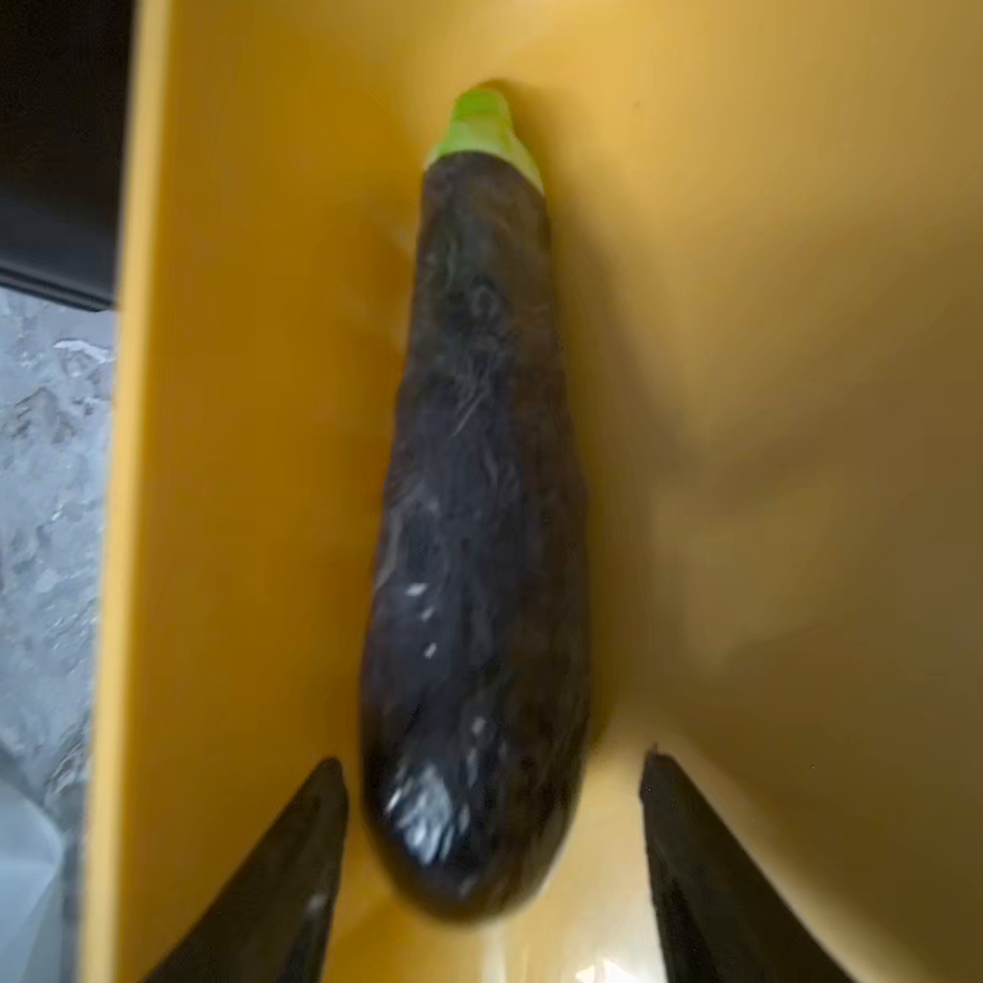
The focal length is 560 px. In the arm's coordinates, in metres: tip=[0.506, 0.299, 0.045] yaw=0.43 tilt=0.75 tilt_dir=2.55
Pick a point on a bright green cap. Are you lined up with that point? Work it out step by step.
Bright green cap: pixel (481, 115)
Spot straight below the gripper: (502, 791)
Gap right in the picture: about -0.004 m
Gap up in the picture: about 0.118 m
Picture right, in the arm's axes = (cos(yaw), sin(yaw)) = (cos(0.43), sin(0.43)) = (0.909, 0.417)
Picture up, in the arm's axes = (-sin(yaw), cos(yaw)) = (-0.417, 0.909)
Move = gap right * picture right + gap up * picture up = -0.004 * (0.909, 0.417) + 0.118 * (-0.417, 0.909) = (-0.053, 0.106) m
New position = tip + move = (0.506, 0.299) + (-0.053, 0.106) = (0.453, 0.405) m
Length of the move = sqrt((-0.053)^2 + 0.106^2) = 0.119 m
Lined up (within 0.02 m)? 0.119 >= 0.02, so no
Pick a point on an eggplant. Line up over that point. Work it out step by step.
Eggplant: pixel (476, 654)
Spot straight below the gripper: (502, 791)
Gap right in the picture: about 0.002 m
Gap up in the picture: about 0.023 m
Picture right, in the arm's axes = (cos(yaw), sin(yaw)) = (cos(0.43), sin(0.43)) = (0.909, 0.417)
Picture up, in the arm's axes = (-sin(yaw), cos(yaw)) = (-0.417, 0.909)
Move = gap right * picture right + gap up * picture up = 0.002 * (0.909, 0.417) + 0.023 * (-0.417, 0.909) = (-0.008, 0.022) m
New position = tip + move = (0.506, 0.299) + (-0.008, 0.022) = (0.498, 0.321) m
Length of the move = sqrt((-0.008)^2 + 0.022^2) = 0.023 m
Lined up before the move (within 0.02 m)? 0.023 >= 0.02, so no
